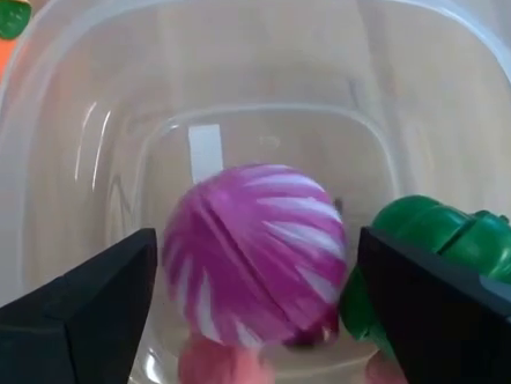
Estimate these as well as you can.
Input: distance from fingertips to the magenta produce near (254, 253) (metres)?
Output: ~0.033 meters
